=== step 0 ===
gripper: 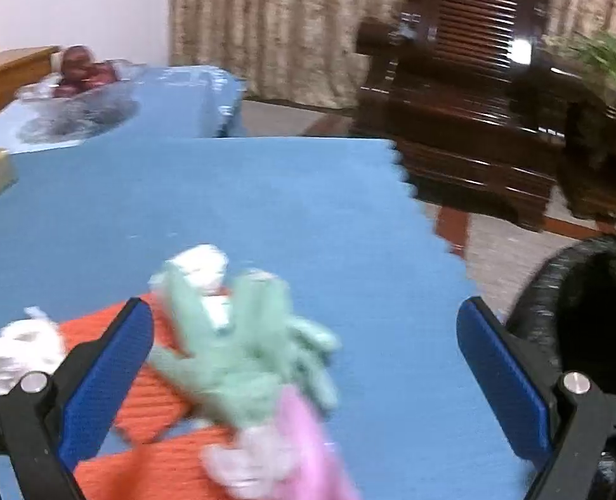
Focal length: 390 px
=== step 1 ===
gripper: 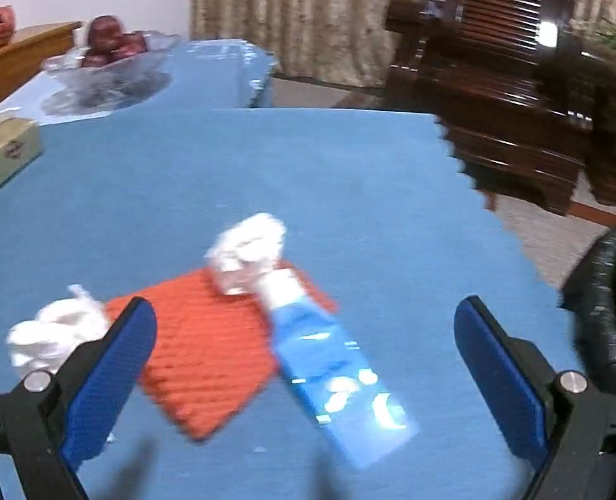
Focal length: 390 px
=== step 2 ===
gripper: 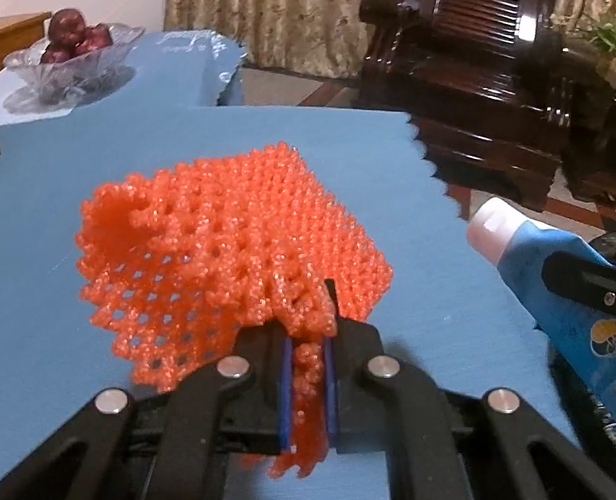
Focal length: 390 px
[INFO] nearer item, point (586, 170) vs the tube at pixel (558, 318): The tube at pixel (558, 318).
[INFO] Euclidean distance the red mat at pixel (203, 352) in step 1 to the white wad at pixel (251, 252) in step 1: 70 millimeters.
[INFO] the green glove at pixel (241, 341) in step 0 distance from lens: 222 millimeters.
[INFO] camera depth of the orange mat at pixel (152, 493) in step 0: 161 millimeters.
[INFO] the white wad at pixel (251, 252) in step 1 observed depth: 247 millimeters.
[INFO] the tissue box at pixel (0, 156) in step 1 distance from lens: 367 millimeters.
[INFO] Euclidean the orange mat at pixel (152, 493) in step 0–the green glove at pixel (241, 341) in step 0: 104 millimeters.
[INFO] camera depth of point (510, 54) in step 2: 1410 millimeters.
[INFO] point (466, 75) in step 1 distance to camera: 1293 millimeters.
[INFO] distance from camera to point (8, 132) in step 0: 607 millimeters.
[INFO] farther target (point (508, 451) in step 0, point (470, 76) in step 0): Point (470, 76) in step 0.
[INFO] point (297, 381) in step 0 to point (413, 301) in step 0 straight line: 137 millimeters.
